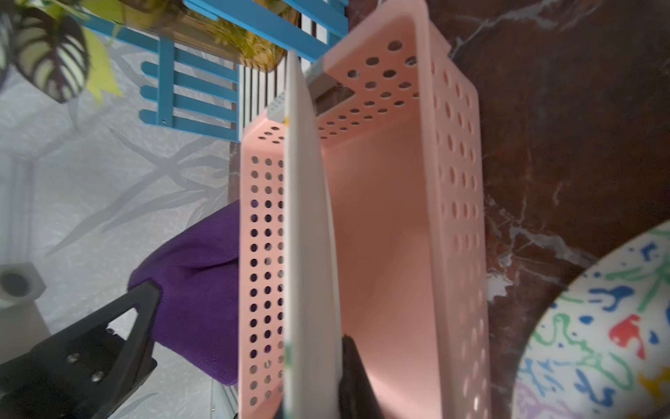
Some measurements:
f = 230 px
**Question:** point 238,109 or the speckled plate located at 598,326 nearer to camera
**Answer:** It looks like the speckled plate located at 598,326 is nearer.

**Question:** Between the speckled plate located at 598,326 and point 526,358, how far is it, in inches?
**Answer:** Around 1.3 inches.

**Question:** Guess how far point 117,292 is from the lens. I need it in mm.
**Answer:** 507 millimeters or so.

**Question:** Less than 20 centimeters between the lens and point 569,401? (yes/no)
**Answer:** yes

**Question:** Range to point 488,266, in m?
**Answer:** It's 0.145 meters away.

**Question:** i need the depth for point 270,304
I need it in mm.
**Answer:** 262 millimeters or so.

